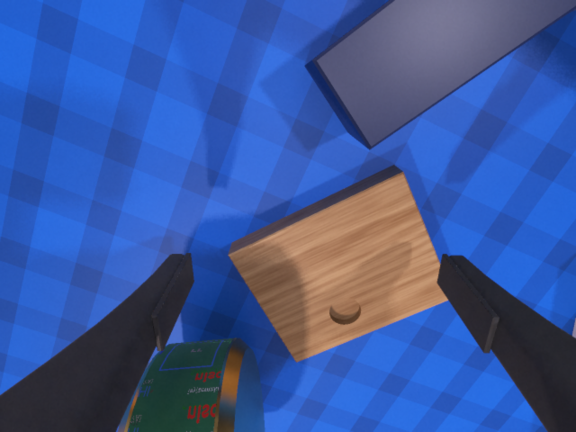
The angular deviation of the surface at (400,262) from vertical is 90°.
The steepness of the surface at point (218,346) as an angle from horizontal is 68°.
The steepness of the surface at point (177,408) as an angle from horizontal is 72°.
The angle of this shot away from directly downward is 21°.
